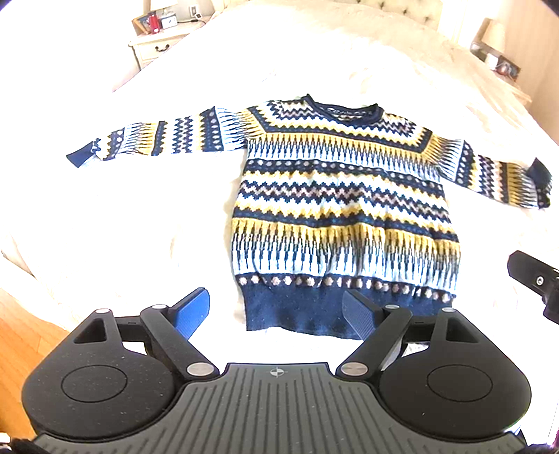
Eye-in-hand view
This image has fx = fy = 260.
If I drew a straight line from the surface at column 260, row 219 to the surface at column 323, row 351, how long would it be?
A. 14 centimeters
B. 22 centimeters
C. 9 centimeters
B
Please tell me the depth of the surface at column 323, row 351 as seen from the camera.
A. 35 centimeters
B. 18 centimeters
A
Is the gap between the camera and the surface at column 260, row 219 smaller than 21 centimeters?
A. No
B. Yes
A
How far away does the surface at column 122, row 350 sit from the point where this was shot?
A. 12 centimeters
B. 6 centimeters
B
